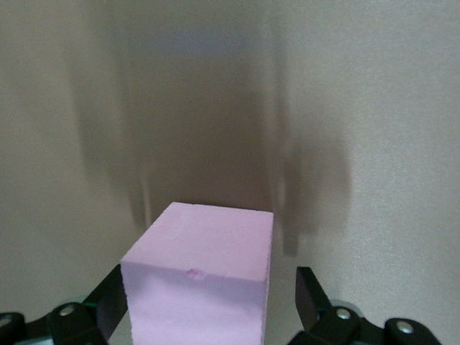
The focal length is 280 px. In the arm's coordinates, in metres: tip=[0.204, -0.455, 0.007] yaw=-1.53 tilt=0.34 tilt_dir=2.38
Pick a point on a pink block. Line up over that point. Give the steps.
Pink block: pixel (195, 272)
Going straight down, the gripper lands at: (221, 265)
Gap right in the image ≈ 0.008 m (measured parallel to the ground, though from here the point appears left of the landing spot)
Gap up in the image ≈ 0.041 m (measured parallel to the ground, though from here the point appears below the landing spot)
Image right, in the arm's axes = (cos(yaw), sin(yaw)) = (cos(-1.53), sin(-1.53)) = (0.041, -0.999)
Image up, in the arm's axes = (-sin(yaw), cos(yaw)) = (0.999, 0.041)
Move = gap right × image right + gap up × image up = 0.008 × (0.041, -0.999) + 0.041 × (0.999, 0.041) = (0.041, -0.006) m
Goal = tip + move = (0.204, -0.455) + (0.041, -0.006) = (0.245, -0.461) m
Length of the move = √(0.041² + (-0.006)²) = 0.041 m
Lined up before the move (within 0.02 m)? 0.041 ≥ 0.02, so no
